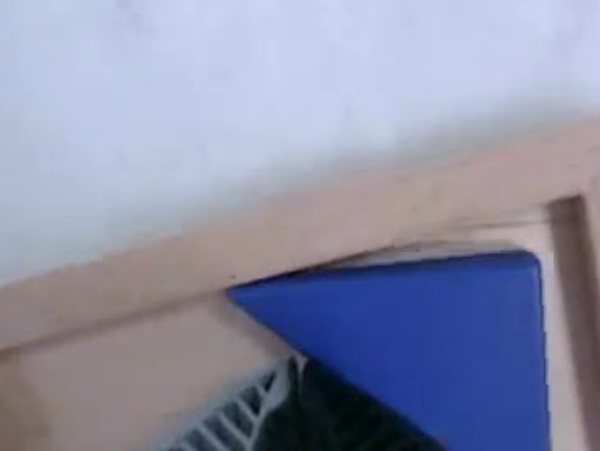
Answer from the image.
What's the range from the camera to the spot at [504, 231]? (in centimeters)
~11.5 centimeters
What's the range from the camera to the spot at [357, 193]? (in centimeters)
~11.4 centimeters
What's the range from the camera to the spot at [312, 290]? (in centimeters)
~11.4 centimeters
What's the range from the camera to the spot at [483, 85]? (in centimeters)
~11.2 centimeters
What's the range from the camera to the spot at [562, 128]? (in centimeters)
~10.6 centimeters
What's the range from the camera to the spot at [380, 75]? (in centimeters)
~11.3 centimeters
